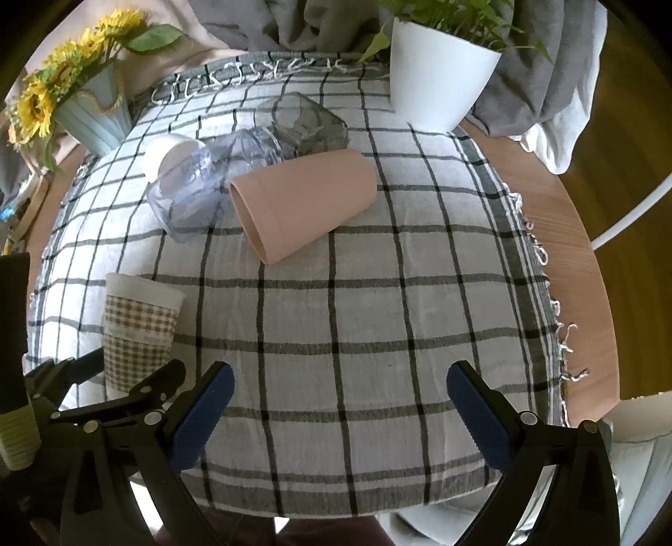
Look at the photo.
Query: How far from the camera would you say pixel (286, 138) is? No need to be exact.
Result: 0.20 m
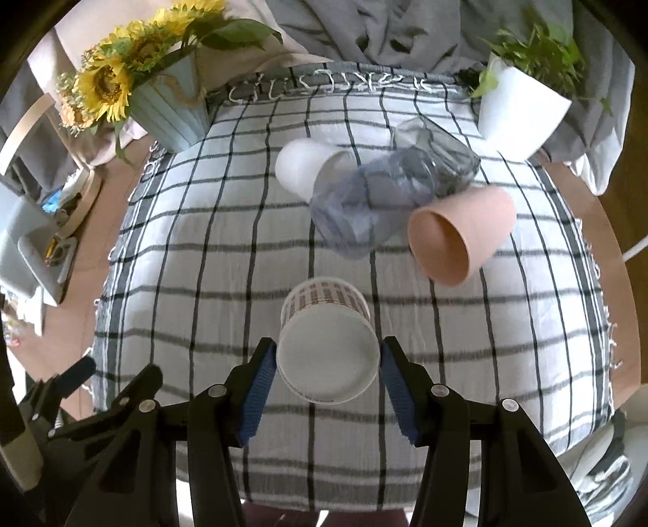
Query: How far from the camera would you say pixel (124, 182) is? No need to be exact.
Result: 0.34 m
